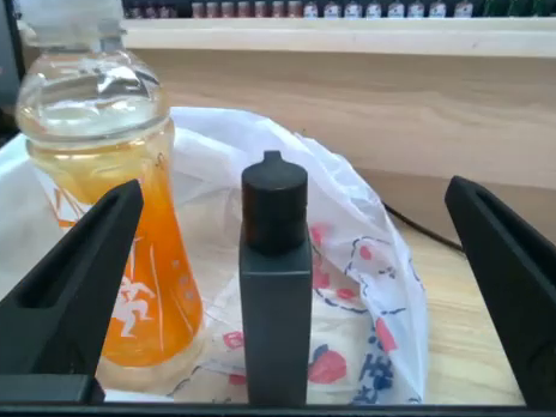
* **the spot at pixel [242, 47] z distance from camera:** 35.5 centimetres
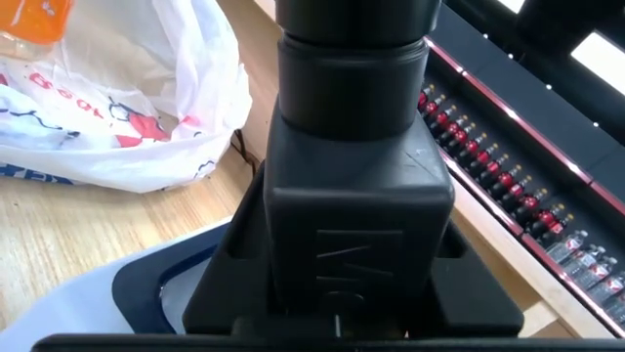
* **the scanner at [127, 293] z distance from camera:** 10.0 centimetres
